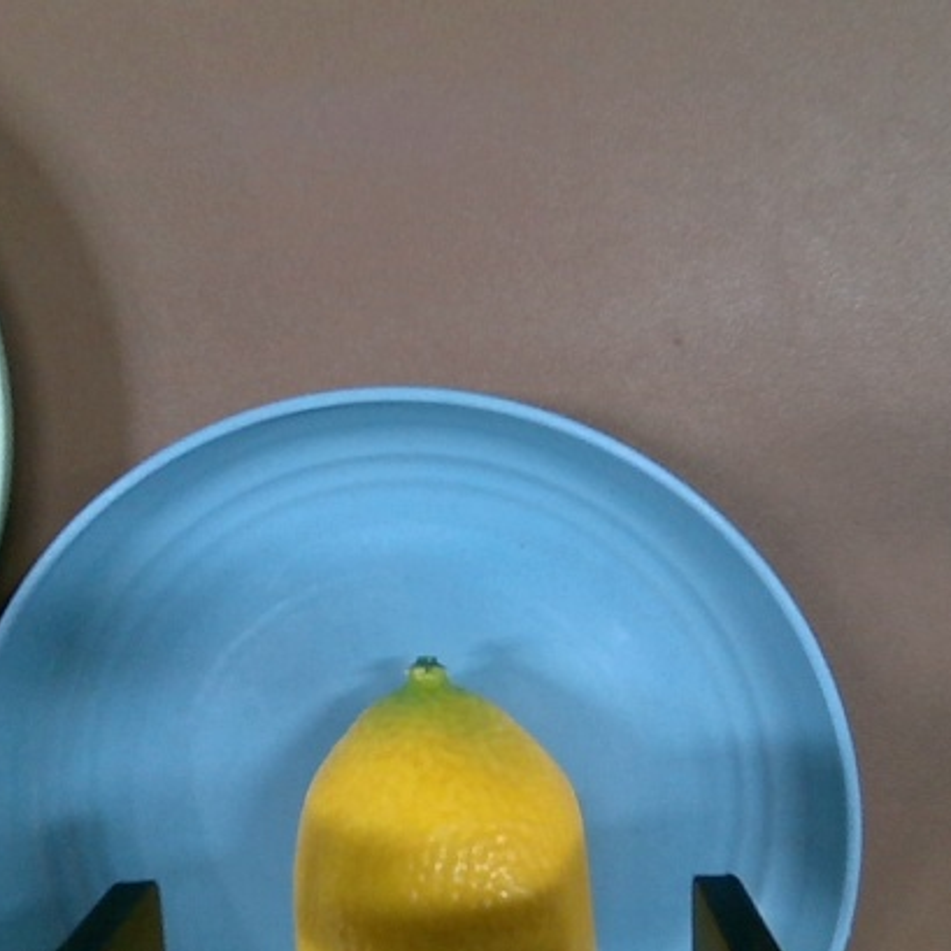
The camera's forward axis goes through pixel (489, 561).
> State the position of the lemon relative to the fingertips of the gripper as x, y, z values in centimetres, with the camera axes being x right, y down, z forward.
(0.3, 0.2, -1.0)
